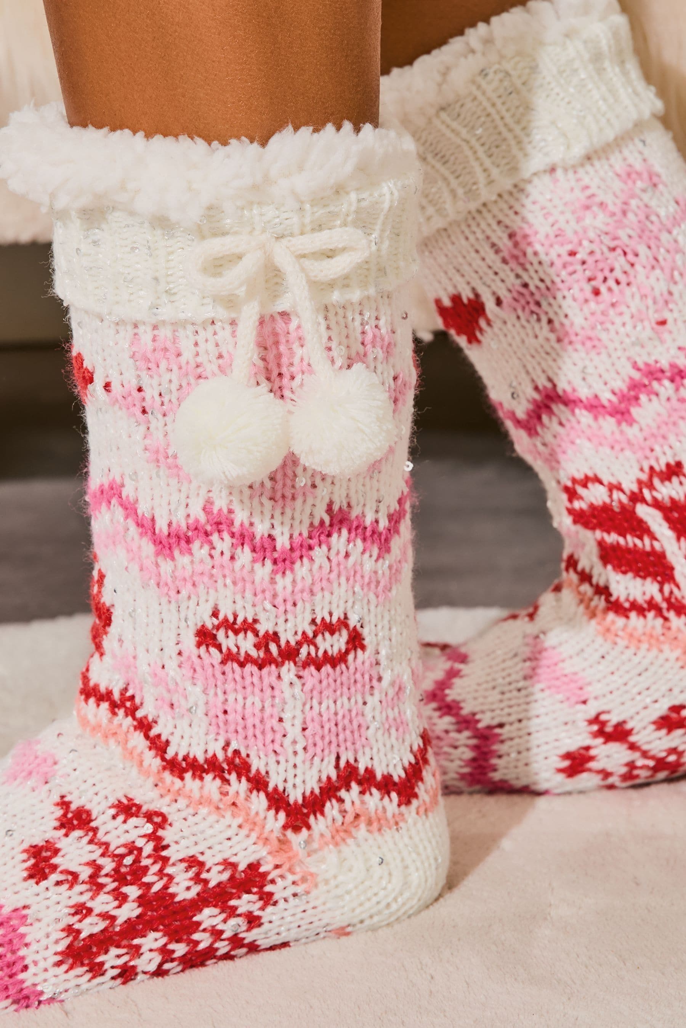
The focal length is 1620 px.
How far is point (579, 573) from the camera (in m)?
0.76
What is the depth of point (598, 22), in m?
0.67
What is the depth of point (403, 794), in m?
0.65
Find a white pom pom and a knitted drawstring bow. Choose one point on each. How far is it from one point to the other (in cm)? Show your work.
White pom pom: at (230, 432), depth ≈ 55.5 cm
Knitted drawstring bow: at (252, 412), depth ≈ 55.6 cm
Offset in the image plane ≈ 1.0 cm
Depth offset = 55.6 - 55.5 = 0.1 cm
Straight-line distance = sqrt(offset in the image plane^2 + depth offset^2) = sqrt(1.0^2 + 0.1^2) = 1.0 cm
